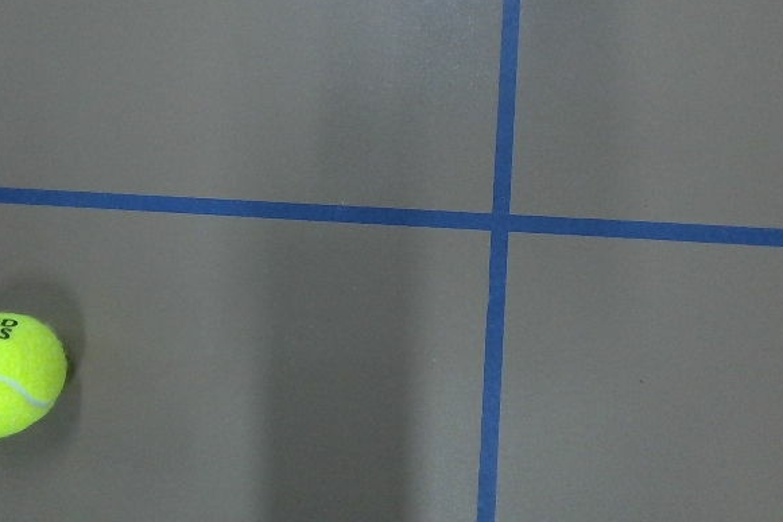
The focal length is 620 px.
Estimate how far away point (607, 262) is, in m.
0.355
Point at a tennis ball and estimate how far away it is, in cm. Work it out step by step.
Location: (8, 360)
Edge pixels: (8, 313), (8, 435)
Size in the image = 435 − 313 = 122 px
Real size ≈ 6.5 cm
Distance from the camera = focal length × real size / size in the image = 620 × 6.5 / 122 = 33.0 cm
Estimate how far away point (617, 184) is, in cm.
35.8
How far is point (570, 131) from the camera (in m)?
0.363
